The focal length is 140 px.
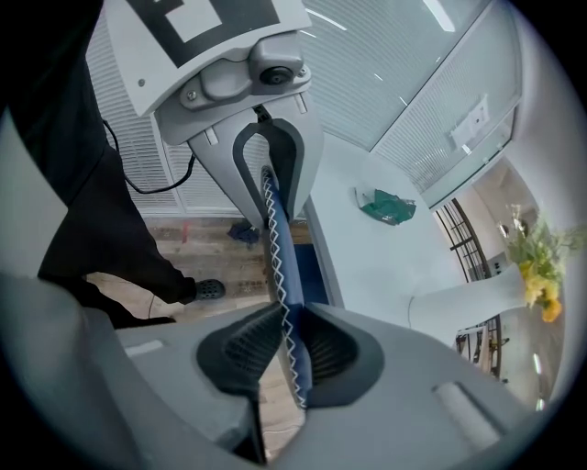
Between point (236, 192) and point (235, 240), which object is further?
point (235, 240)

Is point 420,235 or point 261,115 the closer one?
point 261,115

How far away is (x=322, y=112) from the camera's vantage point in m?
0.491

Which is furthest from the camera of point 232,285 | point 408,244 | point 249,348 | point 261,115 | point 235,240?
point 235,240

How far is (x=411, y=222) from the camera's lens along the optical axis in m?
0.437

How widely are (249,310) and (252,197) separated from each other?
87 mm

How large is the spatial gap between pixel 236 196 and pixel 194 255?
3.101ft

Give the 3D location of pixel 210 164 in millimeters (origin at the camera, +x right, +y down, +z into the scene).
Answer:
(-60, -50, 84)

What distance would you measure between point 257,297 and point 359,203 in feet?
2.709

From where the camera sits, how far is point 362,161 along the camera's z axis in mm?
542

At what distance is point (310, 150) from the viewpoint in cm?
10.6

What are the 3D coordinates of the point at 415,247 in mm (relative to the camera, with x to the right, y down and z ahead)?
(396, 42, 366)

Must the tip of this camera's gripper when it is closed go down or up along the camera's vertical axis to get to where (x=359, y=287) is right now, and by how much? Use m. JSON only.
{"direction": "down", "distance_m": 0.039}

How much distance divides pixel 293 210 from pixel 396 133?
932 mm

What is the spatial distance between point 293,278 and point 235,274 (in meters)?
0.867

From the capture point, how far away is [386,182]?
53.1 centimetres

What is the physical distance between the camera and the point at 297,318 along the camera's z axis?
10.3 cm

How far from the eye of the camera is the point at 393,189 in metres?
0.520

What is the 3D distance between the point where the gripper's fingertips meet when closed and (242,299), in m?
0.847

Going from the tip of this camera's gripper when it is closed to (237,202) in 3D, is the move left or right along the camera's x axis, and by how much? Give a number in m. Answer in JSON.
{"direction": "left", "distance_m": 0.041}

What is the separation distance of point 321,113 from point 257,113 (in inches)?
24.51

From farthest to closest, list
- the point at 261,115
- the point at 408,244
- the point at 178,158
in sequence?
the point at 178,158 → the point at 408,244 → the point at 261,115

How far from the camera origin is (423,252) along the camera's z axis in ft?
1.225

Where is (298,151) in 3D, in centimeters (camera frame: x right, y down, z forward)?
(0.3, -6.9, 10.4)

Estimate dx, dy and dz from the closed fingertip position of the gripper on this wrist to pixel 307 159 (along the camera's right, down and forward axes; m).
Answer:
(0.018, -0.118, 0.004)

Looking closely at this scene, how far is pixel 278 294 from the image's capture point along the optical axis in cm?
11.2

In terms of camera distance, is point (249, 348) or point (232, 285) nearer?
point (249, 348)
